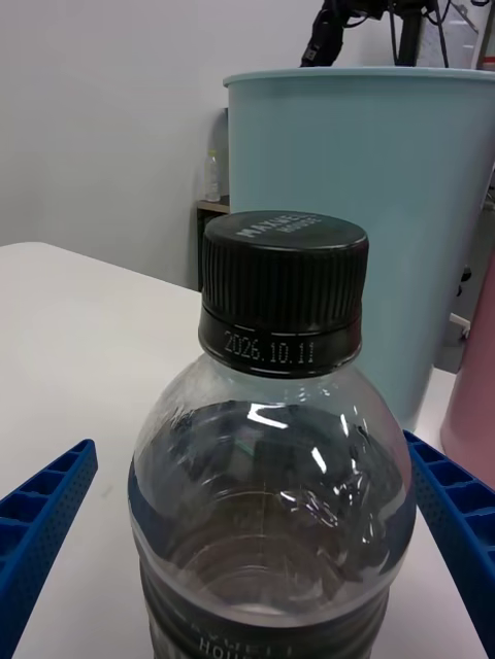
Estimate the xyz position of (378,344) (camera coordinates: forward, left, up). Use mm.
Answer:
(227, -76, -7)

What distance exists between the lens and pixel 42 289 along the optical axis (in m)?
0.520

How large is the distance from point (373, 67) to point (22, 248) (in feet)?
2.194

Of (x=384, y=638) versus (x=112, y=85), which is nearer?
(x=384, y=638)

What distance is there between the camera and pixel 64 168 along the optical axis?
124.1 cm

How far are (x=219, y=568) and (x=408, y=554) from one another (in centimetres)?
17.7

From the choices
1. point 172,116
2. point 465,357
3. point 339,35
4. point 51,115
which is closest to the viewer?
point 465,357

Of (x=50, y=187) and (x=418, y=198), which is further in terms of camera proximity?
(x=50, y=187)

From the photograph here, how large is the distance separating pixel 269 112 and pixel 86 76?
130.9 centimetres

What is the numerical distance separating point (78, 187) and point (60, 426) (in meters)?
1.212

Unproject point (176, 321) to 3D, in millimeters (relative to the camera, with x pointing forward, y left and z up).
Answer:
(449, 73, 12)

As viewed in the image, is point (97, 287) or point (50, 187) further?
point (50, 187)

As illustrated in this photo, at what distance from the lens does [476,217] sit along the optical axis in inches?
8.53

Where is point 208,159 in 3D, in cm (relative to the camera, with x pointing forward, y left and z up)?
(171.6, 14.6, 73.9)

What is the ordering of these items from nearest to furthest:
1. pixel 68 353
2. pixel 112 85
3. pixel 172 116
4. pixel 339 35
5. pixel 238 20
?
pixel 68 353
pixel 339 35
pixel 112 85
pixel 172 116
pixel 238 20

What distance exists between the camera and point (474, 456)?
241mm

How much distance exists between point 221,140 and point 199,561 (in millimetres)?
1903

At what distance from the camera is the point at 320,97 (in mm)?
174

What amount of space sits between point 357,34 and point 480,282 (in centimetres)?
189.3

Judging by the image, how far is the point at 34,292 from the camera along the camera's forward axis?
1.680ft

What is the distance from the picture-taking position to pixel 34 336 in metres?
0.410

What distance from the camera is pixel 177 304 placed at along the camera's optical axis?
49.2 centimetres

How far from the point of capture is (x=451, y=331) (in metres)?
2.297
